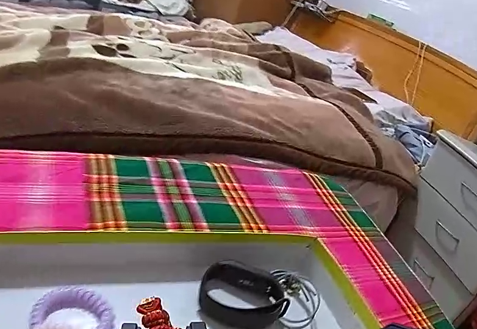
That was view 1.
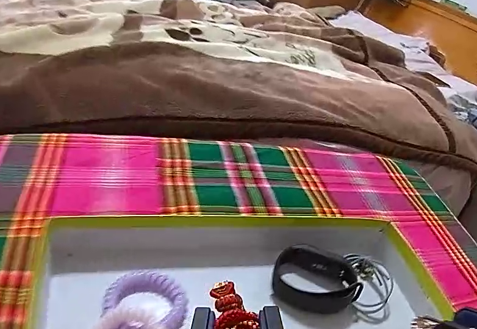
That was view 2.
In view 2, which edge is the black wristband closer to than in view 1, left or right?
right

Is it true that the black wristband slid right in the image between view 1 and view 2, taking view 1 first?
yes

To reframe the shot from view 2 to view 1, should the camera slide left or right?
right

